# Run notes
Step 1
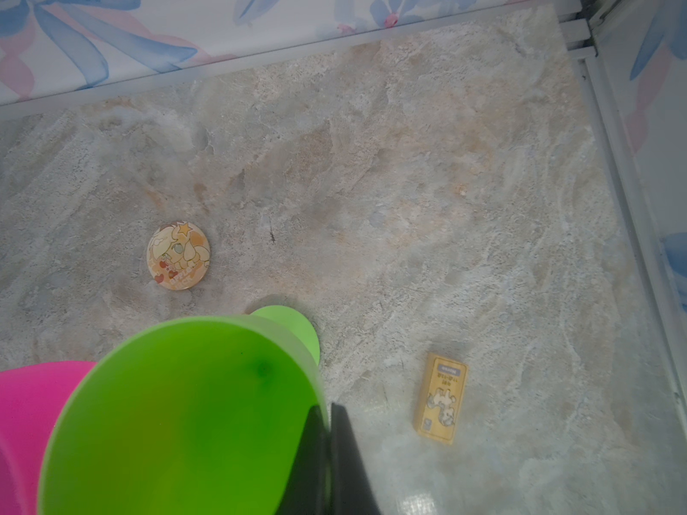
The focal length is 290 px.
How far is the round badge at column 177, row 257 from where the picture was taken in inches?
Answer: roughly 9.7 in
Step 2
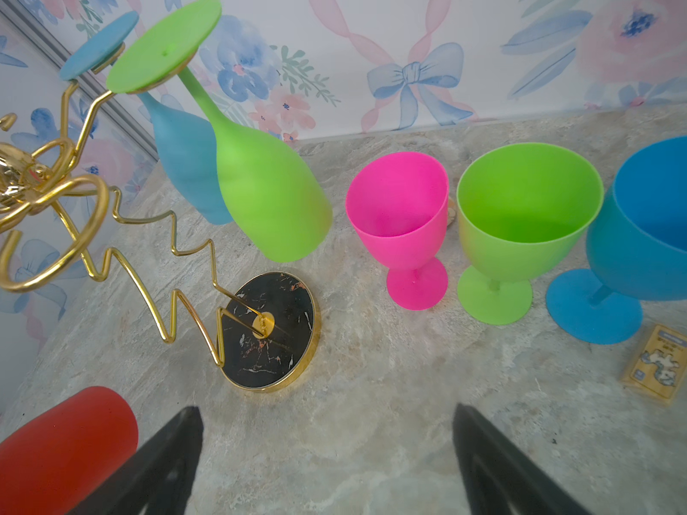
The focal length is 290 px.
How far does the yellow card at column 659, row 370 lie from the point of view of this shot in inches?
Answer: roughly 10.3 in
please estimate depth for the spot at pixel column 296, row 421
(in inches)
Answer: roughly 13.4 in
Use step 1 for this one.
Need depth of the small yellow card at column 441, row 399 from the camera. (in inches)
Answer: roughly 9.3 in
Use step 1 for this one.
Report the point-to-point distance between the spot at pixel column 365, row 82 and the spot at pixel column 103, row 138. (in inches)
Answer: roughly 10.1 in
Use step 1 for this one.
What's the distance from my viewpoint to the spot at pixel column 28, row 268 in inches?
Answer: roughly 9.7 in
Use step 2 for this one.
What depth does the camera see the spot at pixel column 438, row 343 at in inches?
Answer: roughly 13.2 in
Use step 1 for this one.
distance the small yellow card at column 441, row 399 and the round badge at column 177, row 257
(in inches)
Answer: roughly 9.8 in
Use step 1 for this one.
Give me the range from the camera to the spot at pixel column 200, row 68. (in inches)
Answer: roughly 10.9 in
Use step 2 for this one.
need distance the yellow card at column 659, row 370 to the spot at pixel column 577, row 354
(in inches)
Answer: roughly 2.0 in
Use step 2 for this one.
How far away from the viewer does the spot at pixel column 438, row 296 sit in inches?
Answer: roughly 14.0 in
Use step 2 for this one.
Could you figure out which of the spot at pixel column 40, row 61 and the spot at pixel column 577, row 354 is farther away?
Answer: the spot at pixel column 40, row 61
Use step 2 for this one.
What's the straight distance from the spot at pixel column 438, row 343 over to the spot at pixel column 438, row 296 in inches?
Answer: roughly 2.0 in
